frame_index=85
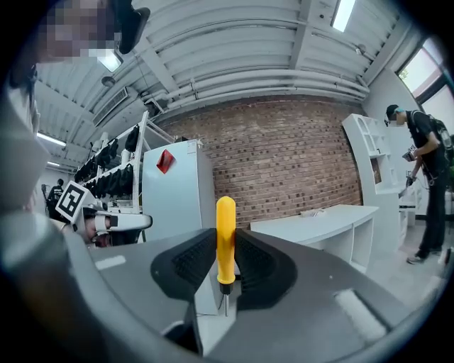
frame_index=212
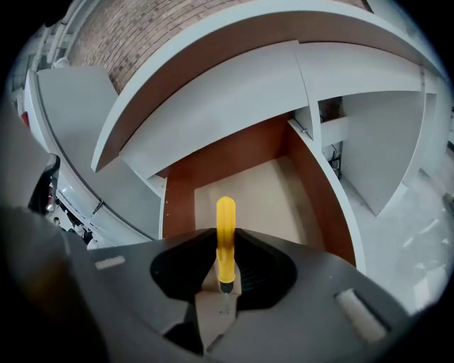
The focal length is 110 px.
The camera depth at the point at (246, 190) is 0.23 m.
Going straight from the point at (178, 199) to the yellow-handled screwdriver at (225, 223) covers 0.17 m.
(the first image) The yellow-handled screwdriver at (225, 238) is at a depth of 0.11 m.
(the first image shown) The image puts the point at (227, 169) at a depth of 1.32 m.
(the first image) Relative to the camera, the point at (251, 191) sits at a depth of 1.23 m.
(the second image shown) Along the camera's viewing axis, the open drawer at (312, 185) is 0.14 m out.
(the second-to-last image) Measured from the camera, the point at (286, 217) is 1.11 m away.
